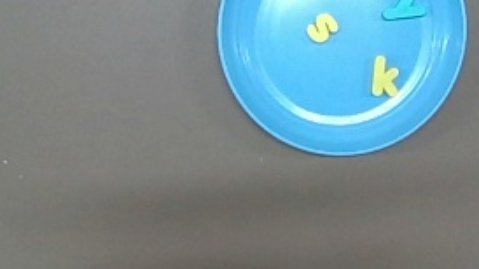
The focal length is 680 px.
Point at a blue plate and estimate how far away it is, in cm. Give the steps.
Location: (345, 14)
Edges: (219, 30), (465, 30)
Size in the image = 465 - 219 = 246 px
Real size ≈ 19.6 cm
Distance = focal length · real size / size in the image = 680 · 19.6 / 246 = 54.2 cm
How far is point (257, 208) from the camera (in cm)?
57.7
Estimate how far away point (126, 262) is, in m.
0.583
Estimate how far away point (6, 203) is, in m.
0.577
